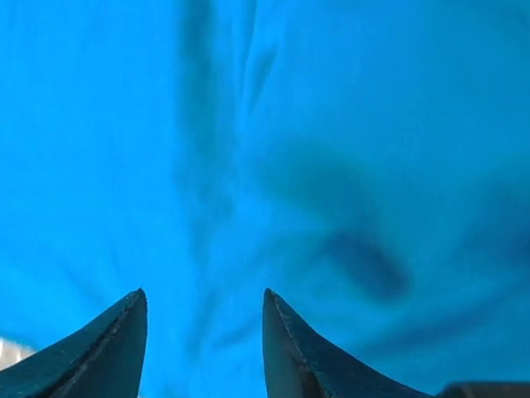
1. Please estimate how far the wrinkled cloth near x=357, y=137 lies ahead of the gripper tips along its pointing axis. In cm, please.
6.1 cm
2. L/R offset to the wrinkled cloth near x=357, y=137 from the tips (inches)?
right 2.2 in
